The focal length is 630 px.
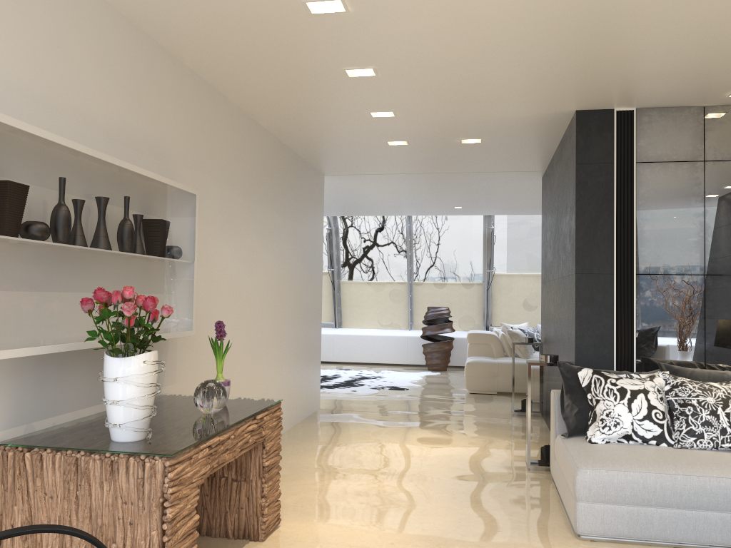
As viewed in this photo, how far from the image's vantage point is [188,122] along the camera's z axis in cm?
426

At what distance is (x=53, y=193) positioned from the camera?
2.67 m

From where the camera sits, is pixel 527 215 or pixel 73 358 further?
pixel 527 215

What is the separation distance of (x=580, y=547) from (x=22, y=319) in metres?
3.06

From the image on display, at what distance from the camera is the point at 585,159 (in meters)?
5.03

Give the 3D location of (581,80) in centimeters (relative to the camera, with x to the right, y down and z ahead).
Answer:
(150, -134, 439)

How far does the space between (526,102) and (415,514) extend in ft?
10.2

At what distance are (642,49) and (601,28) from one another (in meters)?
0.45

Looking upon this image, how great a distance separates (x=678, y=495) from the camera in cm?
352

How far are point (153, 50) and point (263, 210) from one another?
211 cm

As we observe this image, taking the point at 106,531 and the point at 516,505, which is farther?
the point at 516,505

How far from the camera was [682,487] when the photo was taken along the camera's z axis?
3.52 m

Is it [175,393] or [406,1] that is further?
[175,393]

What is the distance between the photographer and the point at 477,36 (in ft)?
12.1

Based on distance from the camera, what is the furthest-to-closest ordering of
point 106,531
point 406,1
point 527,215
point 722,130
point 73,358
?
point 527,215 > point 722,130 > point 406,1 > point 73,358 > point 106,531

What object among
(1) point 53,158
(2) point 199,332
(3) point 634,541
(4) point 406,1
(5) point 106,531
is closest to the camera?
(5) point 106,531

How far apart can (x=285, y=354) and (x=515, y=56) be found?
3717mm

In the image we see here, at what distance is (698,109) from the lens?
4.90 meters

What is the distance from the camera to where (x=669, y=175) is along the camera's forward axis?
4915 millimetres

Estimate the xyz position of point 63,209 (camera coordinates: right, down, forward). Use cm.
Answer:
(-130, -28, 273)

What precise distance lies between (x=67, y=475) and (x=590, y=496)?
2740 mm

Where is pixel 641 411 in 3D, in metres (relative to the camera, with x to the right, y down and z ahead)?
(1.78, 0.89, 4.08)

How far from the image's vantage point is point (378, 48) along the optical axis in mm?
3877
